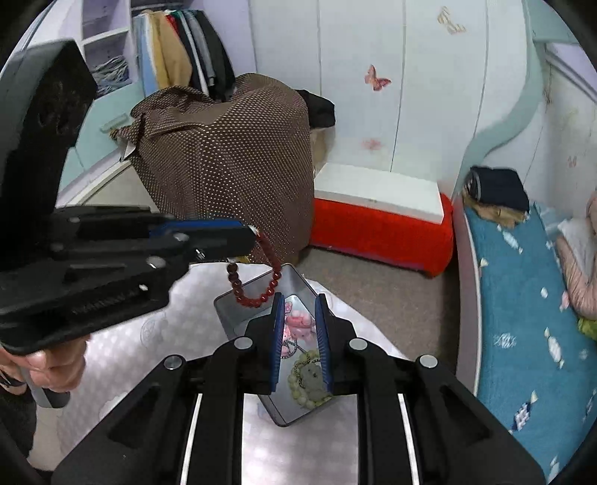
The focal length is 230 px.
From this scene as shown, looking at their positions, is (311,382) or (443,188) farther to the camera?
(443,188)

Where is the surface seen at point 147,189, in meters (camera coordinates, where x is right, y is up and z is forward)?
(-0.599, 0.214, 0.761)

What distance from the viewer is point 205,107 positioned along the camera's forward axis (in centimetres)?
76.5

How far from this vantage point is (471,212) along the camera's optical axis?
31.55 inches

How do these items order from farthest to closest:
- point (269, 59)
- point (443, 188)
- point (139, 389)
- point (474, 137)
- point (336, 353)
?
point (443, 188) → point (269, 59) → point (474, 137) → point (336, 353) → point (139, 389)

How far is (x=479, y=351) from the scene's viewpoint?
0.440 metres

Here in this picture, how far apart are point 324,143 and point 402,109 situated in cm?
46.7

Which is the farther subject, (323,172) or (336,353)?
(323,172)

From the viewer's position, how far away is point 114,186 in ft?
2.042

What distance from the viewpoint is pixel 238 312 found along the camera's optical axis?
25.0 cm

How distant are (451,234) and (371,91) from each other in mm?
757

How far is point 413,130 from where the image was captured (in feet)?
3.036

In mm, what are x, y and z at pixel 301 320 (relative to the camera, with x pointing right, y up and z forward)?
(4, -93, 266)

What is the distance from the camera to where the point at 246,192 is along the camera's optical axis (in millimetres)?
628

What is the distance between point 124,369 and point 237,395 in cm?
30.5

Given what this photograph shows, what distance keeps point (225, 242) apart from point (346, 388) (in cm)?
8.9

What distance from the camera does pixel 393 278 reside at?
3.643ft

